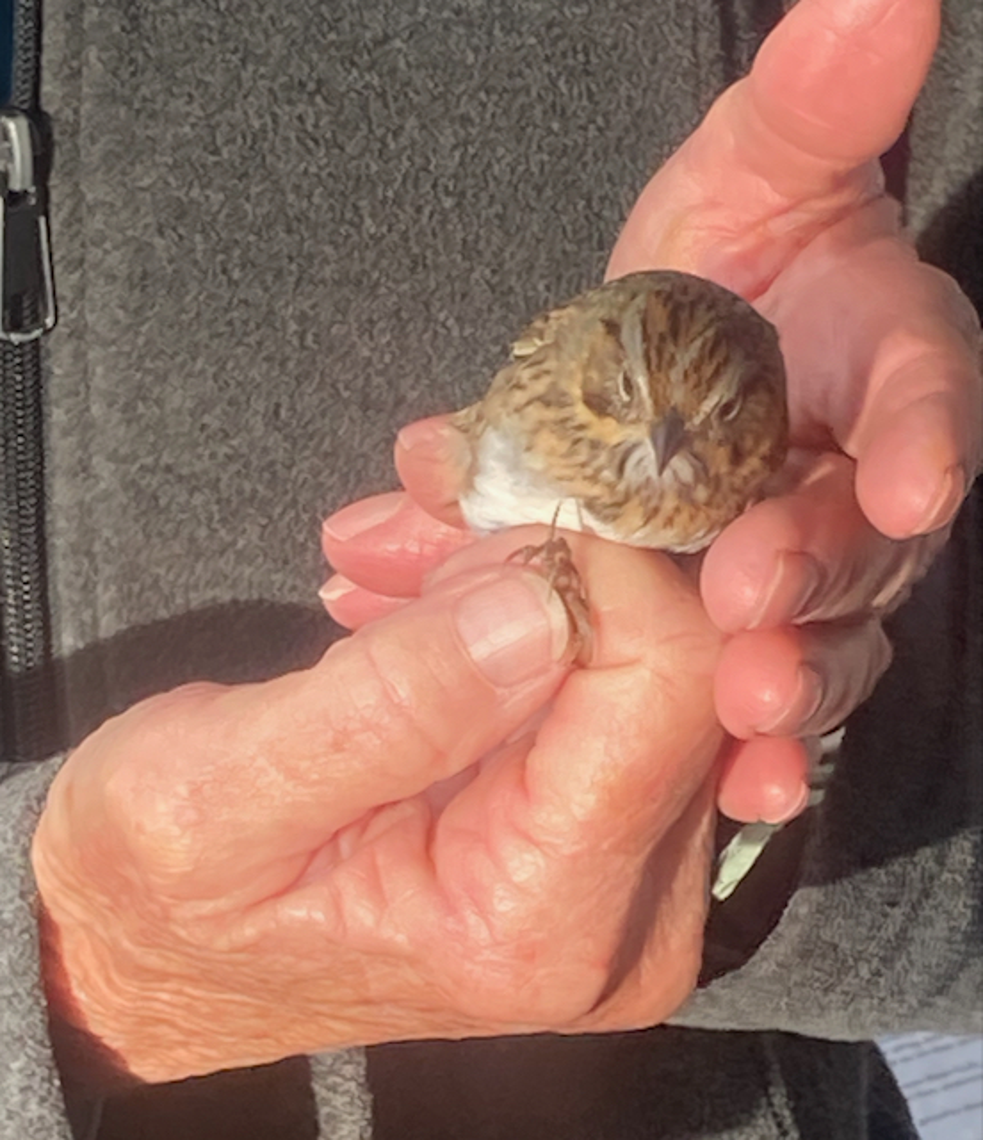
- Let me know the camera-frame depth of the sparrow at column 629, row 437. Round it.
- It's roughly 13 inches from the lens.
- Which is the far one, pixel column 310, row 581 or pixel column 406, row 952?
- It would be pixel column 310, row 581.
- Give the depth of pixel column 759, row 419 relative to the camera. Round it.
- About 13 inches.
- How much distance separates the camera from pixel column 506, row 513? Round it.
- The camera is 13 inches from pixel column 506, row 513.
